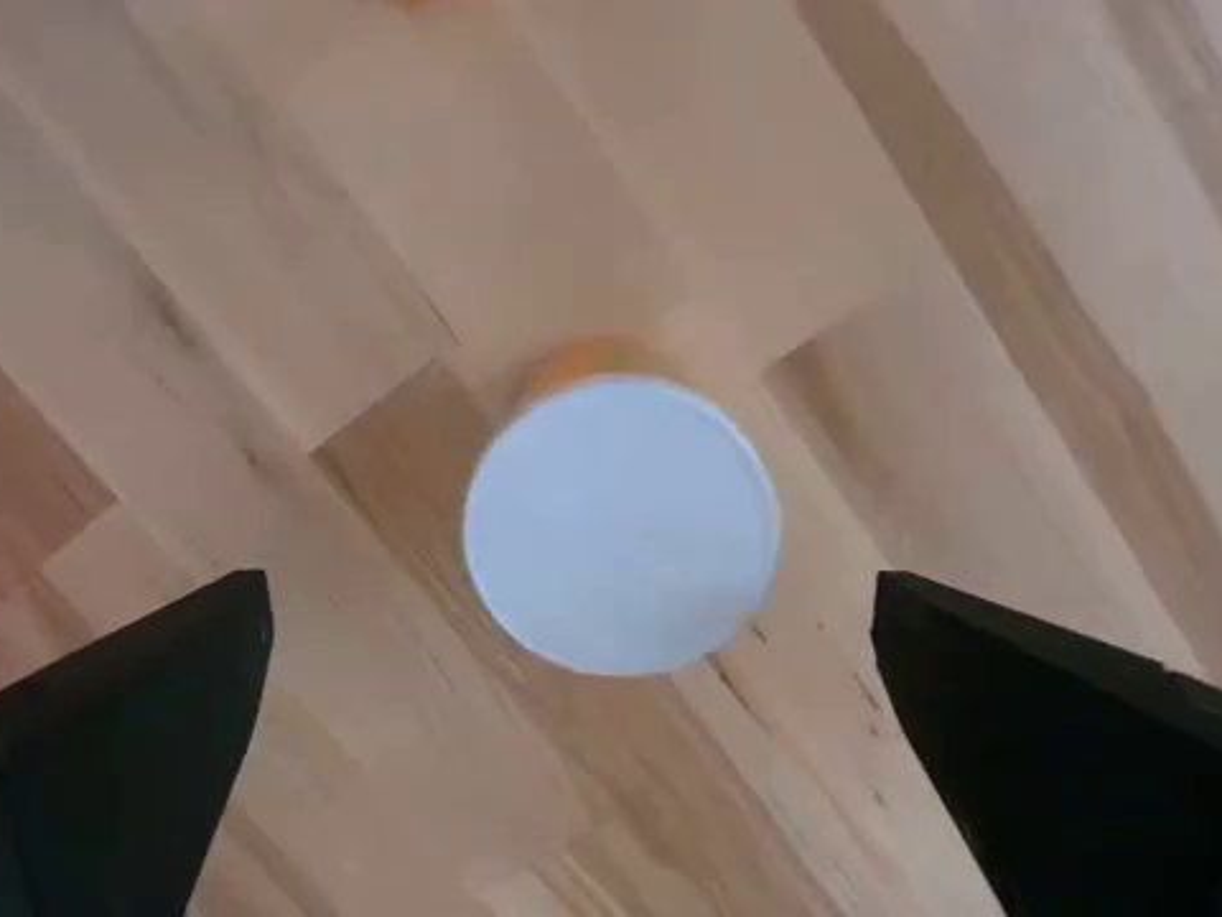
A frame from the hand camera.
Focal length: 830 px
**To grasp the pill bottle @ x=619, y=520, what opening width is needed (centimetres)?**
4.5

